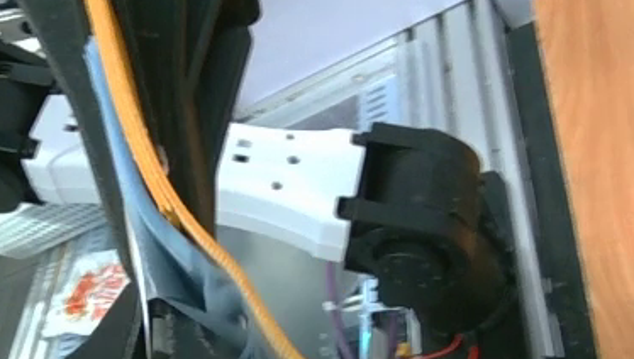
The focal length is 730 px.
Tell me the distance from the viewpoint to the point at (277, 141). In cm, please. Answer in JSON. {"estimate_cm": 41.8}
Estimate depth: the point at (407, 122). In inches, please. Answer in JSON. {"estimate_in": 25.6}
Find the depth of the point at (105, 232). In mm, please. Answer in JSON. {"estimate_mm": 820}
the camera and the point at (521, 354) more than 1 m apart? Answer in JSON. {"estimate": false}
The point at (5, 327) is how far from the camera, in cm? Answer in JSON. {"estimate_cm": 250.0}
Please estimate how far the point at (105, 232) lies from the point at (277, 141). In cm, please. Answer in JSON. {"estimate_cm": 46.6}
